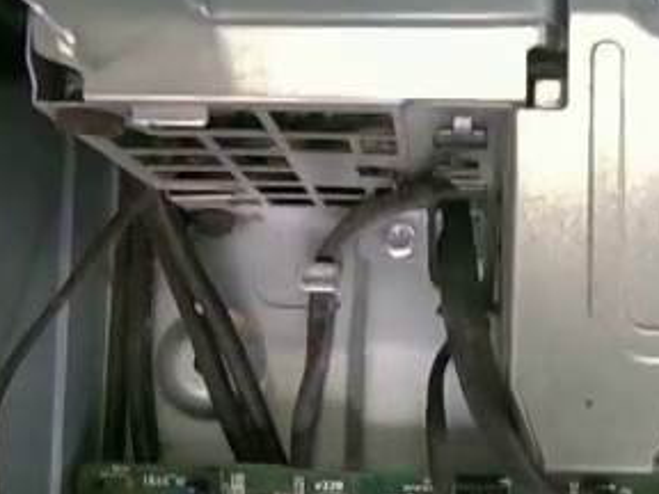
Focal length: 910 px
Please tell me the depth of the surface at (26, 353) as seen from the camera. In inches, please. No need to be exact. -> 7 in.
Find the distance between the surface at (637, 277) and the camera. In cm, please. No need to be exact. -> 13 cm.
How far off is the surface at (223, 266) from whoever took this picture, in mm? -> 236 mm.
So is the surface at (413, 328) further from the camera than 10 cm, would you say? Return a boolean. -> True
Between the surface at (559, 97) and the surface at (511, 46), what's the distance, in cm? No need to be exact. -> 1 cm.
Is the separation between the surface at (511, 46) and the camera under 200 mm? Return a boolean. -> True
